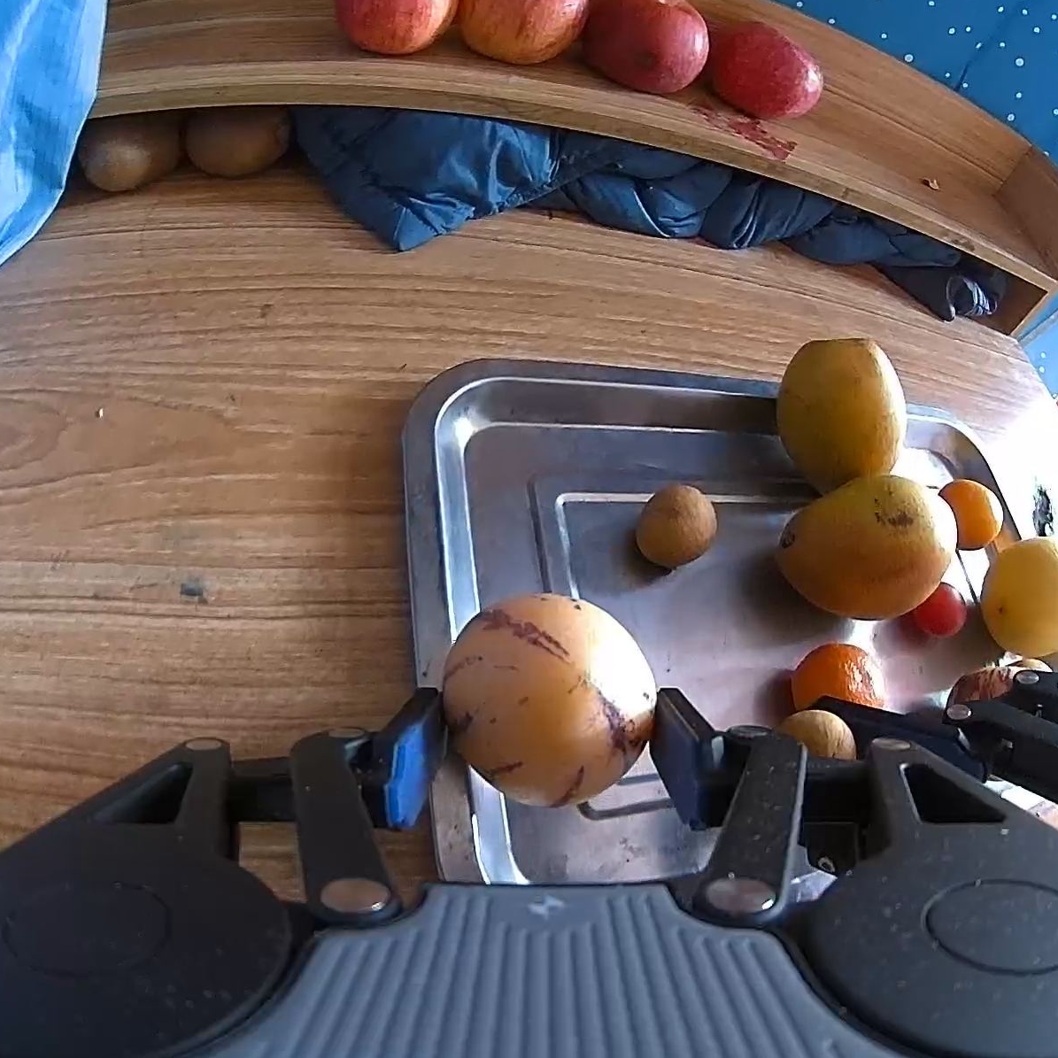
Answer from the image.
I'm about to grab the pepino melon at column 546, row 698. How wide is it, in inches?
That'd be about 1.8 in.
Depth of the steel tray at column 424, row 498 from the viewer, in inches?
That's 8.0 in.
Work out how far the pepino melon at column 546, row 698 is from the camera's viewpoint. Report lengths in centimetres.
It's 12.5 cm away.
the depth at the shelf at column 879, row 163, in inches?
13.4 in or so.
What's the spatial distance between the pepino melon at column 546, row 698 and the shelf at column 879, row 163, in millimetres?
Looks like 416 mm.
